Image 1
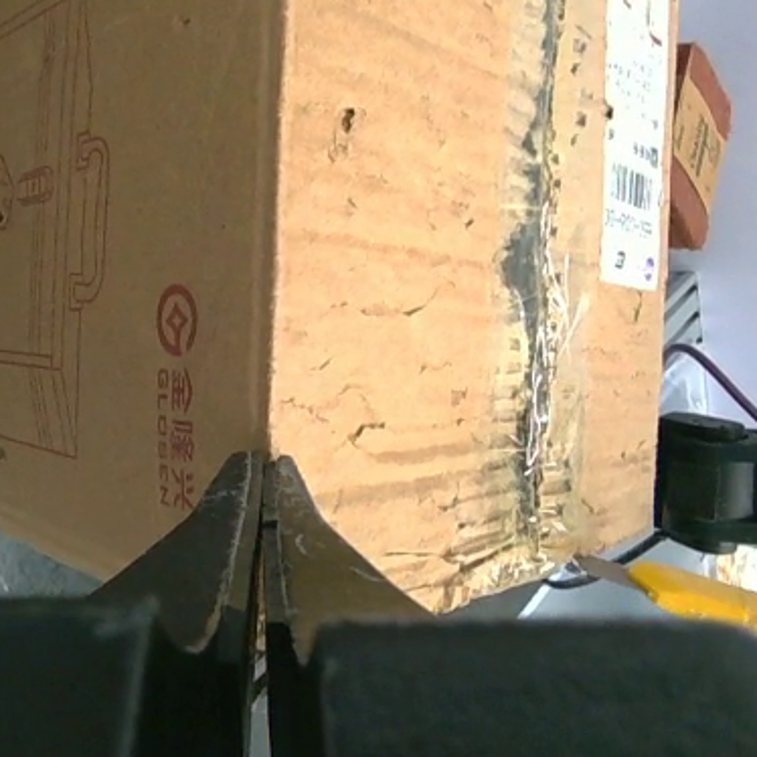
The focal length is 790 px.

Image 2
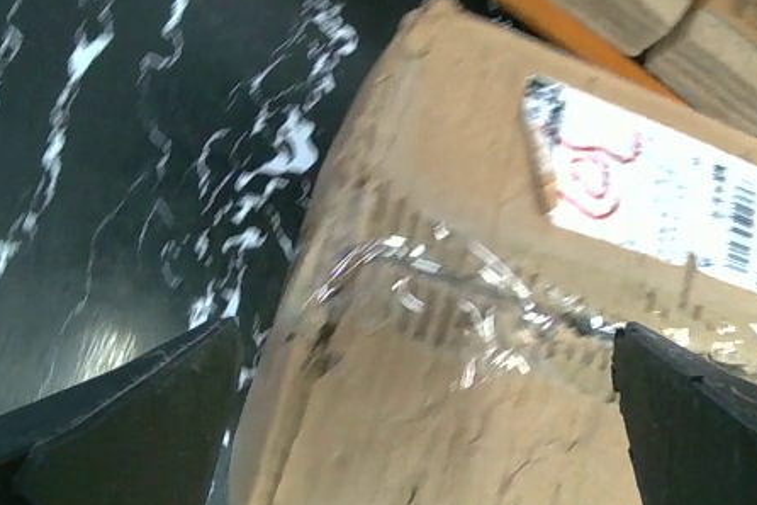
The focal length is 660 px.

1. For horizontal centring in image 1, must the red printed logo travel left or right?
right
